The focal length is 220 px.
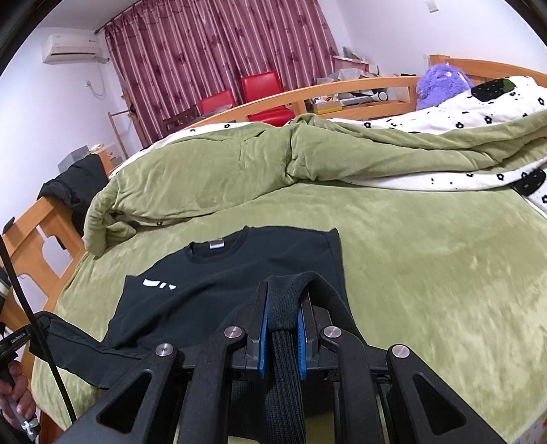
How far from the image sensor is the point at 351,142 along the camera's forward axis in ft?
1.822

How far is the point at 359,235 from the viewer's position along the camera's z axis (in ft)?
1.353

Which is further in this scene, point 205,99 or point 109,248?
point 205,99

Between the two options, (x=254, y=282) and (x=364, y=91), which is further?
(x=364, y=91)

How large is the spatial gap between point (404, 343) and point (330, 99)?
1721mm

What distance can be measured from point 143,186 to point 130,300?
0.431 metres

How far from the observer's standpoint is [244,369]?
6.5 cm

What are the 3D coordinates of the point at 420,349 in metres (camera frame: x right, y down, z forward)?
(0.184, 0.159, 0.202)

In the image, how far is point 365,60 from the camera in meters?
1.519

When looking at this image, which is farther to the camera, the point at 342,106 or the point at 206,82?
the point at 206,82

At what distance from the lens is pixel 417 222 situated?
384 mm

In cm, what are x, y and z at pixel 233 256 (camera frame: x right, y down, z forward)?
(-8.5, 7.3, 46.7)

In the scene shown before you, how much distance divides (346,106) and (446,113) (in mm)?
1298

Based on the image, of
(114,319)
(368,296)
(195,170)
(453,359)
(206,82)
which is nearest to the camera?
(453,359)

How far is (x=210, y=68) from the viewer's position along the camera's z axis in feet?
5.924

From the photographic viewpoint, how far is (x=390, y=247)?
1.181ft

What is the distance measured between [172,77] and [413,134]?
92.74 inches

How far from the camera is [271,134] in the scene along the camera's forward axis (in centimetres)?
69.2

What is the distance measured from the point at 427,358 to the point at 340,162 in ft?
1.585

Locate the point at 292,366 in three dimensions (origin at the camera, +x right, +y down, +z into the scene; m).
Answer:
(0.008, 0.063, 0.082)

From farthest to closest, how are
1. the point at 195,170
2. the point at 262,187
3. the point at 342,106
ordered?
the point at 342,106 → the point at 195,170 → the point at 262,187

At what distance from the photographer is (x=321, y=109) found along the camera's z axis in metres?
1.532

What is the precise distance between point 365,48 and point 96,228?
7.870 feet
